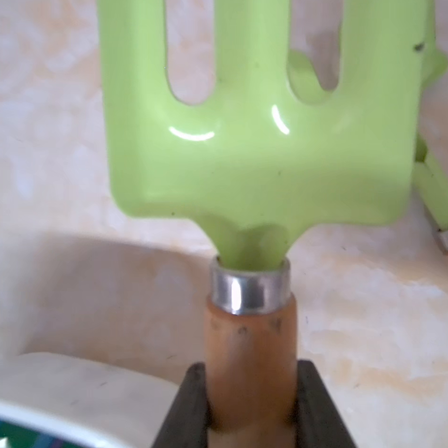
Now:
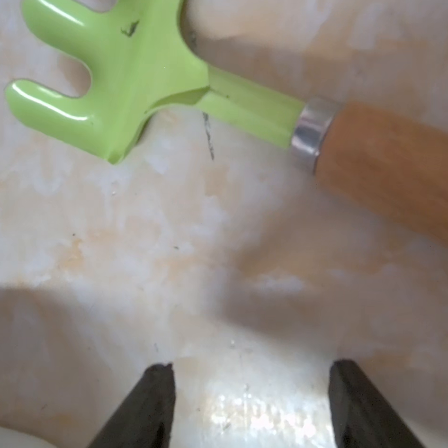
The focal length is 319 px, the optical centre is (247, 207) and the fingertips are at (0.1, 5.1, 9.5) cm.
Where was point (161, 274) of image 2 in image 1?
[325, 265]
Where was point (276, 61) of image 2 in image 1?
out of view
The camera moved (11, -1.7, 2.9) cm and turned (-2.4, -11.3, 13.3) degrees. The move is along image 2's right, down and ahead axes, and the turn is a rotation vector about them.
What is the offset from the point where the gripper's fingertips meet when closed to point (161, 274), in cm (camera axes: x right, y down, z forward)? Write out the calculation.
In image 1: (325, 265)
Lens distortion: small
Without the rotation = (325, 265) rotated by (2.4, 11.3, -13.3) degrees = (406, 227)
Disparity in x = 406 - 161 = 245 px
Pixels from centre = 406 - 247 = 159 px
Depth = (focal length * move right - pixels from centre * move ahead) / disparity = (319 * 11 - 159 * 2.9) / 245 = (3509 - 461.1) / 245 = 3047.9 / 245 = 12.4 cm
Right of the camera ~ -3.4 cm
Down from the camera ~ 2.4 cm
From the fingertips = (right, down, depth) - fingertips = (-3.4, 2.4, 12.4) - (0.1, 5.1, 9.5) = (-3.5, -2.7, 2.9) cm
Between the fingers? no
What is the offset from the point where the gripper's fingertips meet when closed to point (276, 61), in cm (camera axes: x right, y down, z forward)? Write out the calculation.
In image 1: out of view, so can't triangulate
Estimated depth ~ 10.3 cm
Right of the camera ~ 0.9 cm
Down from the camera ~ -4.4 cm
From the fingertips = (right, down, depth) - fingertips = (0.9, -4.4, 10.3) - (0.1, 5.1, 9.5) = (0.8, -9.5, 0.8) cm
Between the fingers? no
